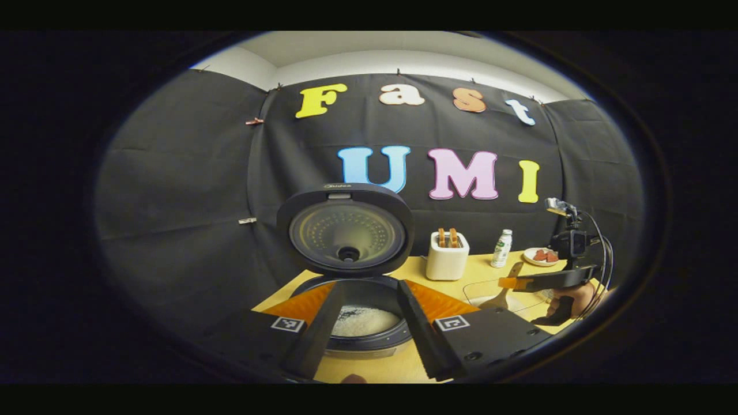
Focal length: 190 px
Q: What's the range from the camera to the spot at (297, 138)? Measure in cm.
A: 81.1 cm
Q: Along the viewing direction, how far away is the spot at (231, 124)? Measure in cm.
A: 66.8 cm
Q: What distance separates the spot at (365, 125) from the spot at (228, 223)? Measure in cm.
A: 88.1 cm
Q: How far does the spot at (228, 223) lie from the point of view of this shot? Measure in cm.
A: 74.2 cm
